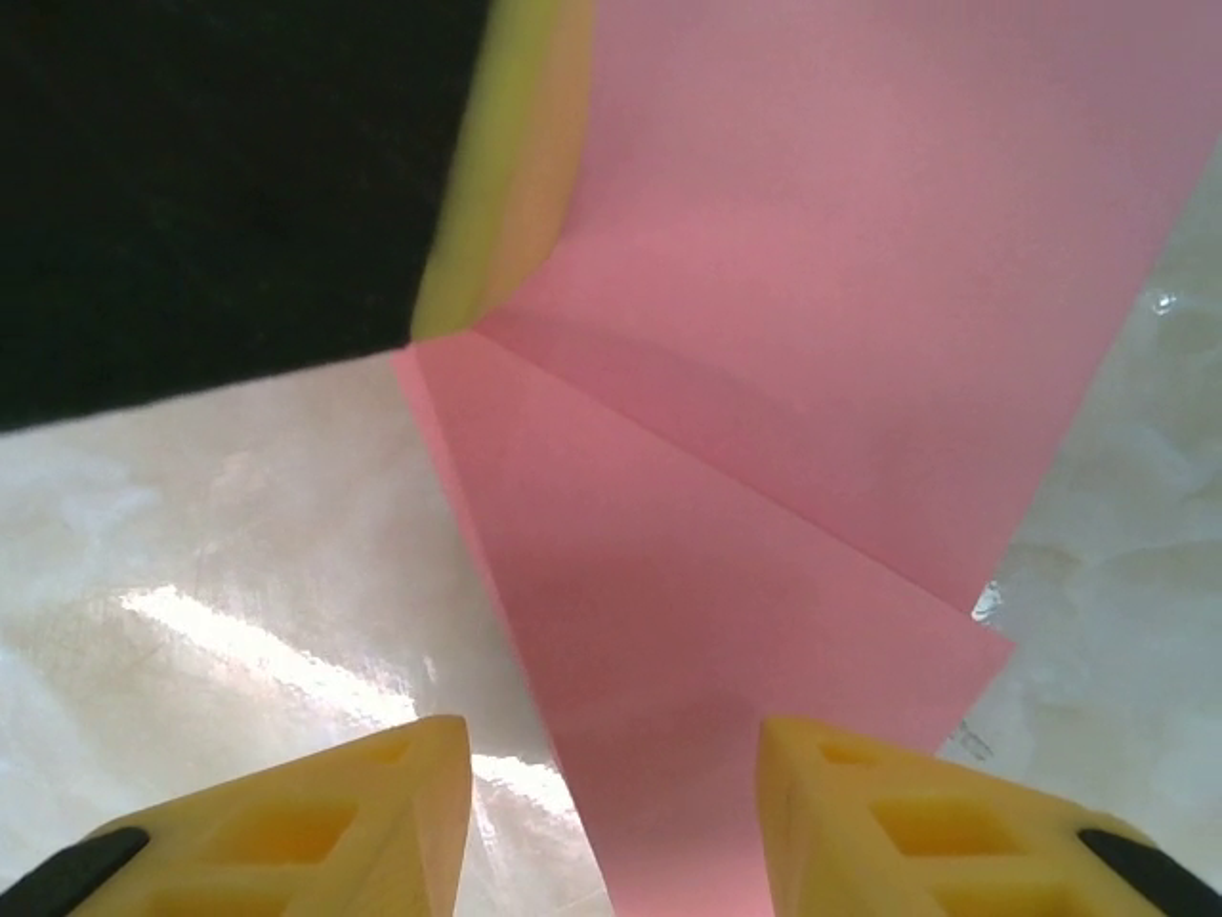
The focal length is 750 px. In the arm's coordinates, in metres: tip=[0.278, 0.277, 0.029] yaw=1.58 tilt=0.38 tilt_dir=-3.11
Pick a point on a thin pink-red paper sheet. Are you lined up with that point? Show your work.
Thin pink-red paper sheet: at (745, 447)
Going straight down, the gripper lands at: (617, 695)
Gap right in the picture: about 0.018 m
Gap up in the picture: about 0.036 m
Picture right, in the arm's axes = (cos(yaw), sin(yaw)) = (cos(1.58), sin(1.58)) = (-0.009, 1.000)
Picture up, in the arm's axes = (-sin(yaw), cos(yaw)) = (-1.000, -0.009)
Move = gap right * picture right + gap up * picture up = 0.018 * (-0.009, 1.000) + 0.036 * (-1.000, -0.009) = (-0.036, 0.018) m
Goal = tip + move = (0.278, 0.277) + (-0.036, 0.018) = (0.242, 0.295) m
Length of the move = sqrt((-0.036)^2 + 0.018^2) = 0.040 m
Lined up (within 0.02 m)? 0.040 >= 0.02, so no
